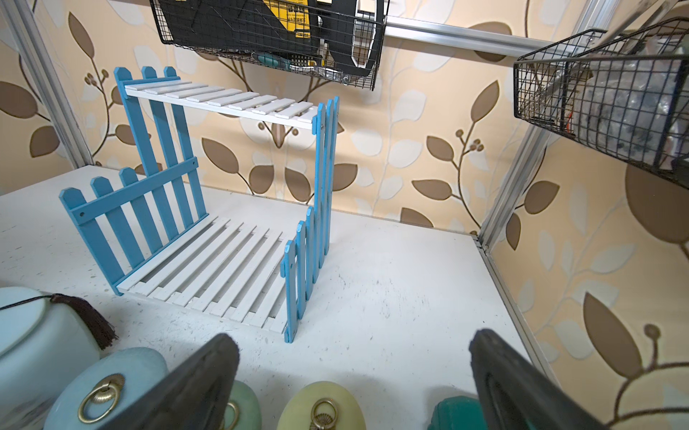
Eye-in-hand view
**Give the straight-line distance between the tassel located at x=101, y=329 and the tool tip. Round it.**
about 15 in

